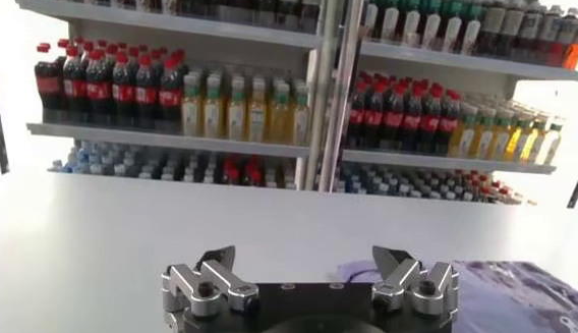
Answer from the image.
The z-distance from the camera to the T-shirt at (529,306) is 358 millimeters.
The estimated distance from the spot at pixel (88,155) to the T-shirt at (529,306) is 1341 millimeters.
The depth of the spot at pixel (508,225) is 609 millimeters.
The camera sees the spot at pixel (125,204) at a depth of 502 millimeters.
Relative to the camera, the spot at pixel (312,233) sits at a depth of 498 millimeters.
